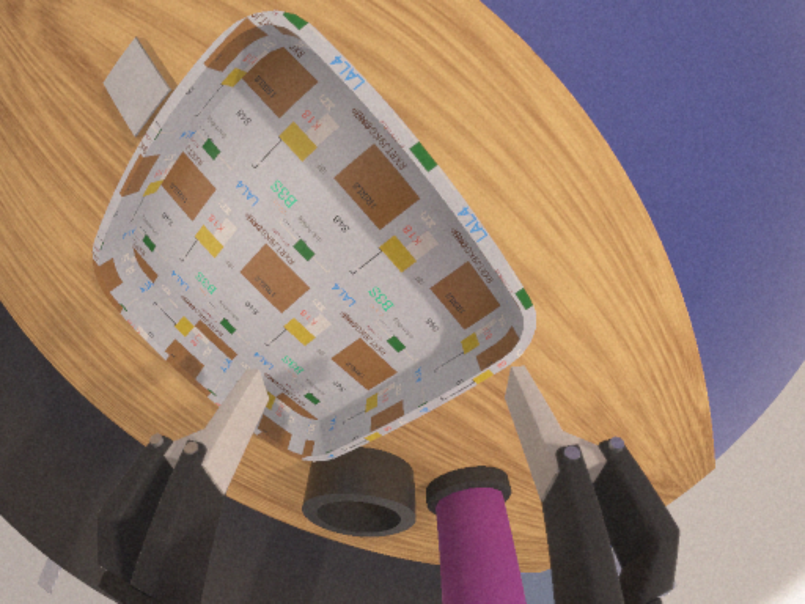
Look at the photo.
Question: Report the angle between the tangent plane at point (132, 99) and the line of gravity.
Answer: 90°

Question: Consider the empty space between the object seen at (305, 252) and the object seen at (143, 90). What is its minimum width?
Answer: 24 millimeters

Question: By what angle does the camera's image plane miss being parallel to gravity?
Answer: 62°

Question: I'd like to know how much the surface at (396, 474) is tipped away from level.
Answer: 90°

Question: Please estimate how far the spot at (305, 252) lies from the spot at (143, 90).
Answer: 145 millimeters

